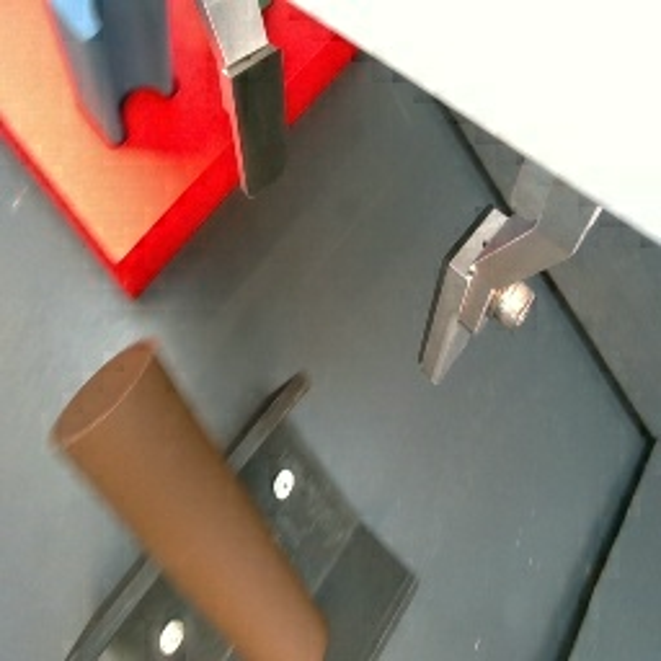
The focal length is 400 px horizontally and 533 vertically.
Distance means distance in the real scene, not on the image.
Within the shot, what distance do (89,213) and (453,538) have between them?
0.806 ft

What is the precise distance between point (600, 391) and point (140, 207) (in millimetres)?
339

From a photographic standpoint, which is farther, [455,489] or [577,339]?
[577,339]

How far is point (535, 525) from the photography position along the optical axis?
27.8 cm

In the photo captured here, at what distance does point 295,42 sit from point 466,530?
9.69 inches

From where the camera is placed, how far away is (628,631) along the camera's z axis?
25.7 centimetres

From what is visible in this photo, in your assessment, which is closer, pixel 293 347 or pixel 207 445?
pixel 207 445

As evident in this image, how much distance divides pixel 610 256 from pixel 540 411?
3.89 inches

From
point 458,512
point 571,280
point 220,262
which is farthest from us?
point 571,280

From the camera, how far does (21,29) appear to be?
0.588 feet

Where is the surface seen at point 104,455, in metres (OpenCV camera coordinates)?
(-0.061, 0.026, 0.111)

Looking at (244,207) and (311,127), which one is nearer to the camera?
(244,207)

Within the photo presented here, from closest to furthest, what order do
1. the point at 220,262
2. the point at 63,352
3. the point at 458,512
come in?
the point at 63,352
the point at 220,262
the point at 458,512

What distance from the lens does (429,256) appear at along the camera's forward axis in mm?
286

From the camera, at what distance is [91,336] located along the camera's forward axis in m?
0.212

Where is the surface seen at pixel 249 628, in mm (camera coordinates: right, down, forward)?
(-30, 90, 161)

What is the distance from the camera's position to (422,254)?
28.4cm

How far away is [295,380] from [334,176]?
142 millimetres

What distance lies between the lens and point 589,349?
318 millimetres

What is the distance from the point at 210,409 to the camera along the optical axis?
0.225 m

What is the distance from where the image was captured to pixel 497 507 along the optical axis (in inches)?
10.65

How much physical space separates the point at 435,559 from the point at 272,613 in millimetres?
126

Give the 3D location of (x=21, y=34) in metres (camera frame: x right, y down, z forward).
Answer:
(-0.135, -0.099, 0.179)
